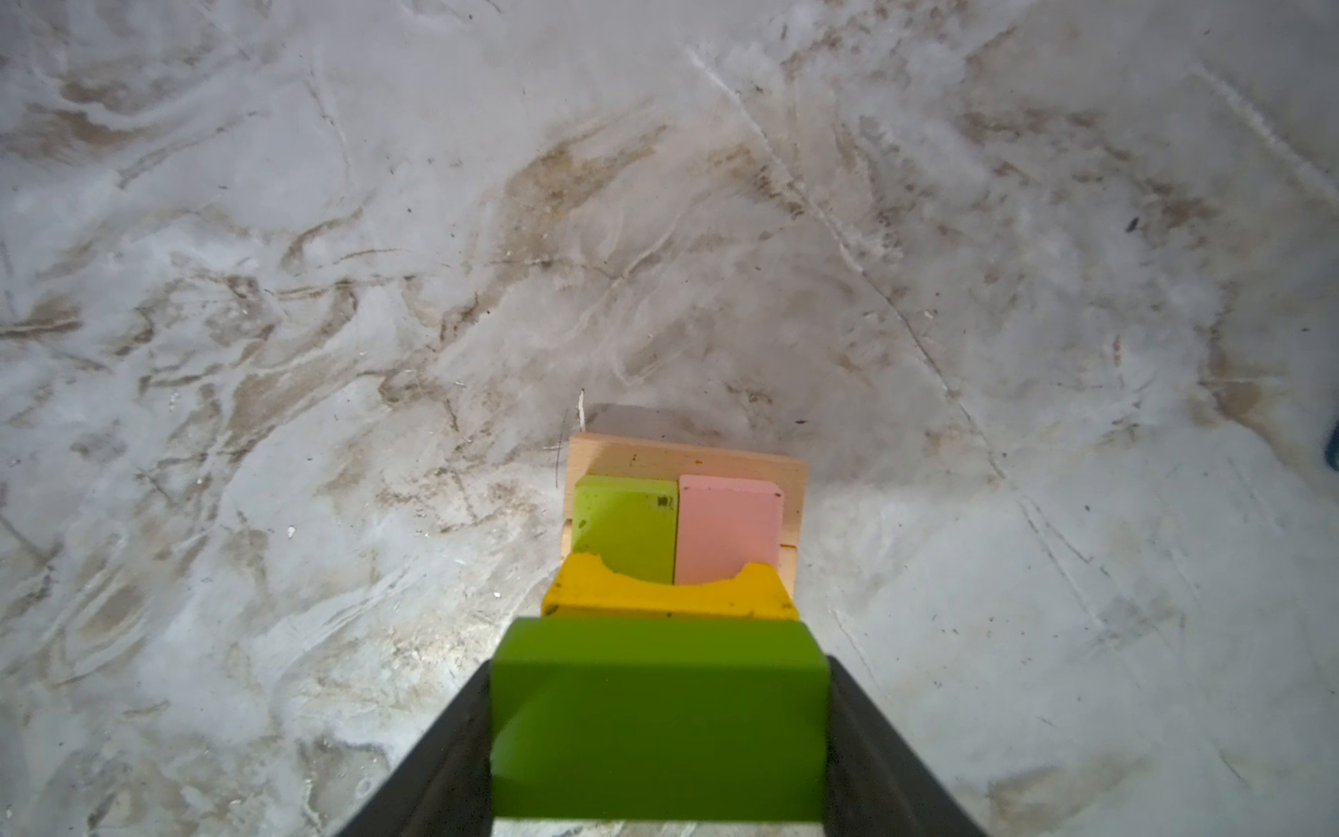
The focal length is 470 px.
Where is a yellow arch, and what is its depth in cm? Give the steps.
Location: (667, 598)
Endpoints: (553, 584), (784, 589)
Apparent size = √((784 − 553)² + (589 − 584)²) = 231 px
Real size ≈ 5.6 cm
Depth = focal length × real size / apparent size = 470 × 5.6 / 231 = 11.4 cm
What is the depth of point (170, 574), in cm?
16.9
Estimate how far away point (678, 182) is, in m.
0.15
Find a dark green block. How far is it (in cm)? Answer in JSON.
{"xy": [655, 675], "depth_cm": 8.0}
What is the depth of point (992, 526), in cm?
15.9
